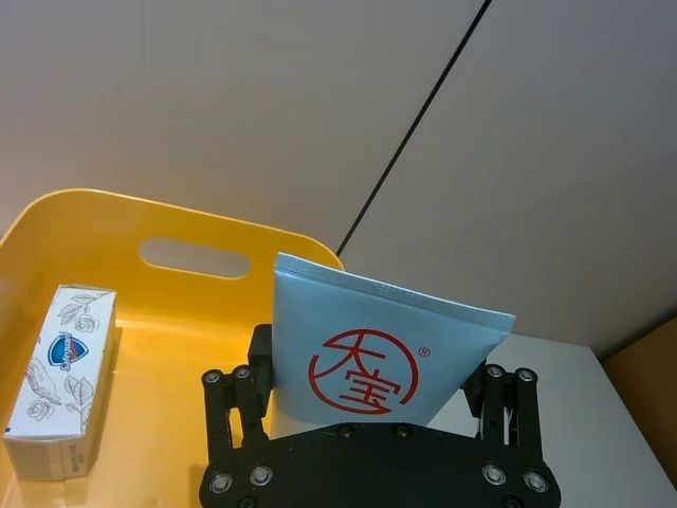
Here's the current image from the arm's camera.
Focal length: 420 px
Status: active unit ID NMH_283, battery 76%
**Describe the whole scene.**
A black gripper is holding a light blue tube with a red round logo. To the left is a yellow plastic bin with a cut-out handle, and a white box with floral line drawings and a blue emblem sits inside it. Behind them are plain pale panels with a dark line running between them, and a brown surface shows at the right edge.

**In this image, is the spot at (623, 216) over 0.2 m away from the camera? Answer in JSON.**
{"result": true}

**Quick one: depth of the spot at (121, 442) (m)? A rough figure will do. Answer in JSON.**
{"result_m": 0.28}

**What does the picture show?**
A black gripper holds a light blue tube beside a yellow bin that has a white patterned box in it.

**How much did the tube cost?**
The photo can't show that.

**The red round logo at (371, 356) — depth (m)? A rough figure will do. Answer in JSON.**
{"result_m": 0.14}

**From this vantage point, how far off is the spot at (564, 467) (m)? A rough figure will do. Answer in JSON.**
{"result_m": 0.43}

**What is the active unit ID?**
NMH_283

